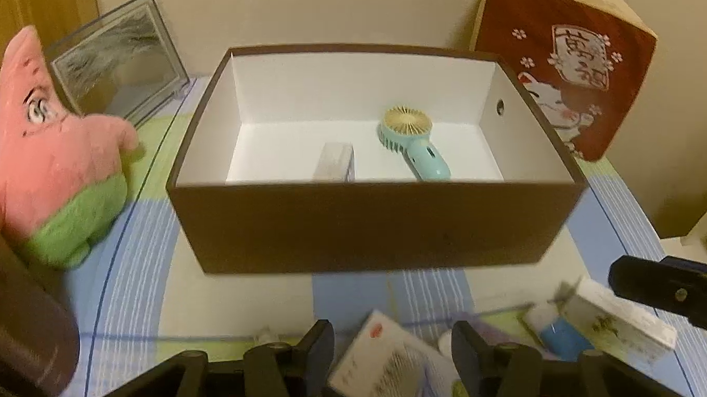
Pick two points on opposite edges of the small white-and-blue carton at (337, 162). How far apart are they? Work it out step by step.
Actual size ~ 3.5 cm
Edges: (318, 162), (353, 162)
Size in the image = 353 - 318 = 35 px
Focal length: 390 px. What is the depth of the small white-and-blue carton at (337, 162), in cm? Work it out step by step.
Depth = focal length * actual size / size in the image = 390 * 3.5 / 35 = 39.0 cm
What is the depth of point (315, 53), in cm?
42.1
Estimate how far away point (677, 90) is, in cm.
74.8
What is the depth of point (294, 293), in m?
0.342
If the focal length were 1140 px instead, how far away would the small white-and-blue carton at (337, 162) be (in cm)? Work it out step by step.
Depth = focal length * actual size / size in the image = 1140 * 3.5 / 35 = 114.0 cm
